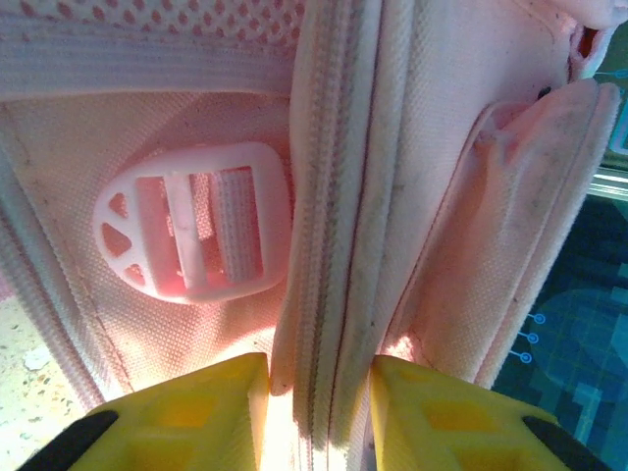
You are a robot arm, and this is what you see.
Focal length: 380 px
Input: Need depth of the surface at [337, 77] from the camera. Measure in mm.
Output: It's roughly 68 millimeters from the lens.
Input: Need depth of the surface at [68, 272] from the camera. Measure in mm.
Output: It's roughly 90 millimeters from the lens.
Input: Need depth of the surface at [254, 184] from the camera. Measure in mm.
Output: It's roughly 84 millimeters from the lens.
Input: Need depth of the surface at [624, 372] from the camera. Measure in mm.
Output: It's roughly 608 millimeters from the lens.
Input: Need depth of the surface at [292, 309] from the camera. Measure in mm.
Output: It's roughly 88 millimeters from the lens.
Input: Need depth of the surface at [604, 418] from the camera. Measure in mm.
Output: It's roughly 602 millimeters from the lens.
